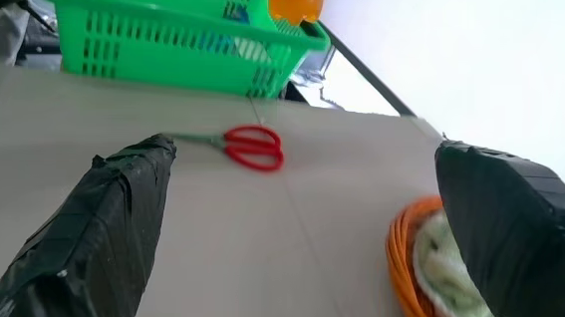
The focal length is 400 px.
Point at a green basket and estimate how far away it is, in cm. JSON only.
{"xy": [161, 29], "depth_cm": 49.6}
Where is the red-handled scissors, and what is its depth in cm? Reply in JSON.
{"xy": [248, 144], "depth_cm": 49.6}
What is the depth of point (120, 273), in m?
0.069
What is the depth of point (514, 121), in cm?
70.8
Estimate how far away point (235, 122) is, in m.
0.536
